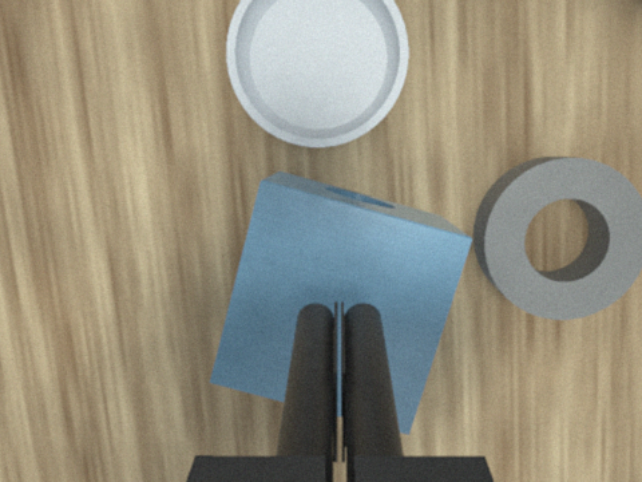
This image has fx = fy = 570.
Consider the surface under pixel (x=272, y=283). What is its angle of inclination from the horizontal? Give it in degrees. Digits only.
0
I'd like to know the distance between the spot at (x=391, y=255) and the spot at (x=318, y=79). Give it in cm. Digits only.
8
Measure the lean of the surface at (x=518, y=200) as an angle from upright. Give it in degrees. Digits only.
90
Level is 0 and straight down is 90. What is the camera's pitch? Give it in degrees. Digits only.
80
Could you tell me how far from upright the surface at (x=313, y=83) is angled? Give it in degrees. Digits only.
90
